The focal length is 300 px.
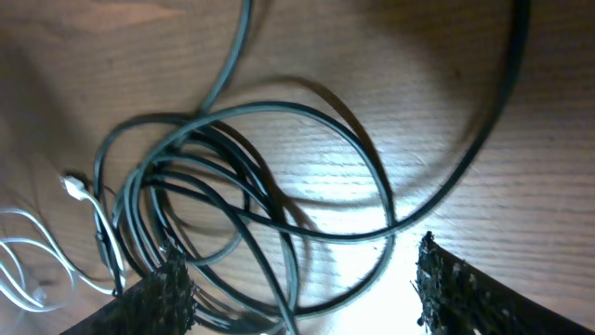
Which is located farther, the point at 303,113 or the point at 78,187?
the point at 78,187

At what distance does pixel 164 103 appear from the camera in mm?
176

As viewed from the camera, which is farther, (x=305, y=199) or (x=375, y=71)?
(x=305, y=199)

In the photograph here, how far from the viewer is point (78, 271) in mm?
270

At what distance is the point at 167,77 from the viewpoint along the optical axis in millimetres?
169

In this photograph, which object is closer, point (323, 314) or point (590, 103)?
point (590, 103)

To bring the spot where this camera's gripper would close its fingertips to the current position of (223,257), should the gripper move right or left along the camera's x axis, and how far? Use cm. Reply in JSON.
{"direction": "left", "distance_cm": 4.7}

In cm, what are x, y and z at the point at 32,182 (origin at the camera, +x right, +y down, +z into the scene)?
(-21.9, 1.4, 24.9)

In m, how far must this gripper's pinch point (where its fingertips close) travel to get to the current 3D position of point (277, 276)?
0.10

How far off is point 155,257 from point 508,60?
0.23 meters

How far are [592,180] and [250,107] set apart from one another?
0.488 ft

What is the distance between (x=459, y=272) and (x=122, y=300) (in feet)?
0.26

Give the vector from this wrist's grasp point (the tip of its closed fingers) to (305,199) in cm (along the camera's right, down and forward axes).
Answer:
(0.6, -1.7, 7.0)

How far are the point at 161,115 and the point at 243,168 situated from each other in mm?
61

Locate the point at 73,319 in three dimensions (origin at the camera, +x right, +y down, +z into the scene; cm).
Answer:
(-22.6, 15.7, 30.5)

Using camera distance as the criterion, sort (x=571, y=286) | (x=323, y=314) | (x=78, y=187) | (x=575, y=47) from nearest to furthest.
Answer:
1. (x=575, y=47)
2. (x=571, y=286)
3. (x=323, y=314)
4. (x=78, y=187)

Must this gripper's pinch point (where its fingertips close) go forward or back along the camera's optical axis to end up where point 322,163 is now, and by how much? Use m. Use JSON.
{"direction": "forward", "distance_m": 0.060}

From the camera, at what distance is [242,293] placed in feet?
0.68

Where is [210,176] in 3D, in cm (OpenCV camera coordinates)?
(-5.1, 0.6, 18.2)

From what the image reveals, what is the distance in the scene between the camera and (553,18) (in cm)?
10.6

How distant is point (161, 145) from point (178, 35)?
0.06 metres

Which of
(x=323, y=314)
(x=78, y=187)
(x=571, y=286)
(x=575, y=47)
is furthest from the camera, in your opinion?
(x=78, y=187)

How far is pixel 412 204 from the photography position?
5.72 inches

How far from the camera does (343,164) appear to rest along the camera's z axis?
15.1cm

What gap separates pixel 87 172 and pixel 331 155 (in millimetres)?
185

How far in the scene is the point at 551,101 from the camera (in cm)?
11.4

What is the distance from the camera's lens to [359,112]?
140 millimetres
